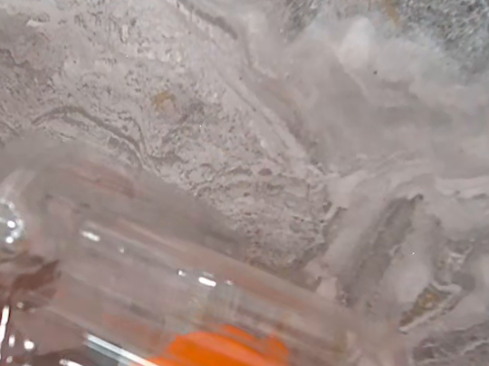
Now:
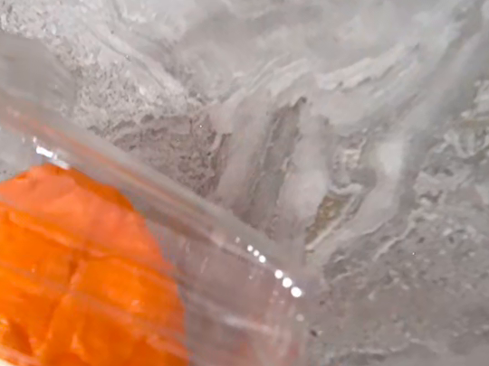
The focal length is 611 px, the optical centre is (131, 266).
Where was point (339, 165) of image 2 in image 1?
[443, 265]
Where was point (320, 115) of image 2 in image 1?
[433, 215]
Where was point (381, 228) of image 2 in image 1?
[472, 329]
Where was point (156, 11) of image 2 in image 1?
[288, 71]
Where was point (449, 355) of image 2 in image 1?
out of view
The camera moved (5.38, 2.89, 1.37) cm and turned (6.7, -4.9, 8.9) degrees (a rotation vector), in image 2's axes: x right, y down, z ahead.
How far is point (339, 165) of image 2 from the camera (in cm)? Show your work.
In image 1: (443, 265)
Lens distortion: small, but non-square pixels can throw off triangulation
Depth by eye ~ 15.7 cm
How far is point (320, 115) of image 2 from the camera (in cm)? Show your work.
In image 1: (433, 215)
Lens distortion: small, but non-square pixels can throw off triangulation
Depth by eye ~ 16.1 cm
